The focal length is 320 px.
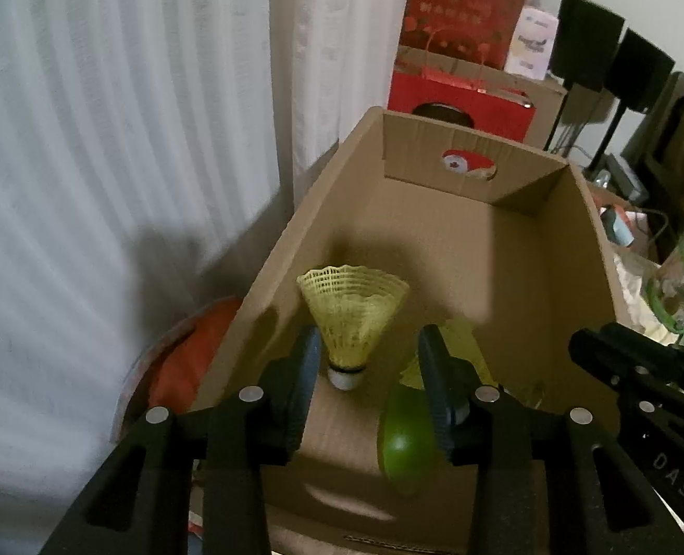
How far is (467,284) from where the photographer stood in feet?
0.922

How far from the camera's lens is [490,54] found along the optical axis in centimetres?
46.6

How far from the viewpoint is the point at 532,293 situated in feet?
0.899

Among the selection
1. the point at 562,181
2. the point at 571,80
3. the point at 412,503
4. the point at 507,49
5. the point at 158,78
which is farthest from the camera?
the point at 571,80

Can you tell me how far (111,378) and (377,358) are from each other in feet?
1.109

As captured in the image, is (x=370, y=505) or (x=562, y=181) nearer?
(x=370, y=505)

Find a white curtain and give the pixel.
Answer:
(110, 125)

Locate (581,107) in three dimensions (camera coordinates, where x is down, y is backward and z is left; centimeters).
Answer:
(-55.2, -73.5, -78.9)

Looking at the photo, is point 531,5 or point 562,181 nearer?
point 562,181

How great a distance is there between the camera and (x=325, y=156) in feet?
0.984

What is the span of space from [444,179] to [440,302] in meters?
0.156

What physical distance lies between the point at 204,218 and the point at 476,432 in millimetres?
355

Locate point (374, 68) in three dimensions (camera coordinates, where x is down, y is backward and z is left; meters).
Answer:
(-0.278, -0.363, -0.039)

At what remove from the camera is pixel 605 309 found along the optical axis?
0.558ft

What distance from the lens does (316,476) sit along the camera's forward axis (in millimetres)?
187

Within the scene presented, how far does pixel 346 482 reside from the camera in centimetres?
18.5

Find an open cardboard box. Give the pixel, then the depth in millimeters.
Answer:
[527, 281], 282 millimeters

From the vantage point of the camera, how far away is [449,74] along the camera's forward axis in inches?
19.06

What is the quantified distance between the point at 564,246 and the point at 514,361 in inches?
4.88
